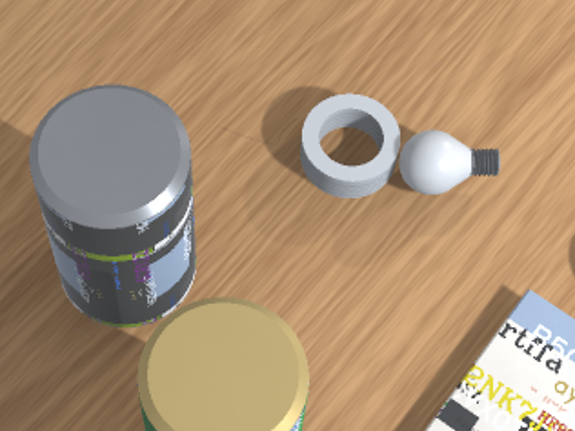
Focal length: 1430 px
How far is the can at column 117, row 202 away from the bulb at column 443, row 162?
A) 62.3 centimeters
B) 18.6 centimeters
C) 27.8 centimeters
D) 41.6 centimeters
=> B) 18.6 centimeters
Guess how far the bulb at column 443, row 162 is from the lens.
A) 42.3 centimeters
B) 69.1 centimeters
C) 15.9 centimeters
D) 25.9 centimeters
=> B) 69.1 centimeters
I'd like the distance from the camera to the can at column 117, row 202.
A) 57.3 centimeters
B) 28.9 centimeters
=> A) 57.3 centimeters
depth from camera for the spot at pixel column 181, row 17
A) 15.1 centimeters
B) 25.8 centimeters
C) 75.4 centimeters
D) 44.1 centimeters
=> C) 75.4 centimeters
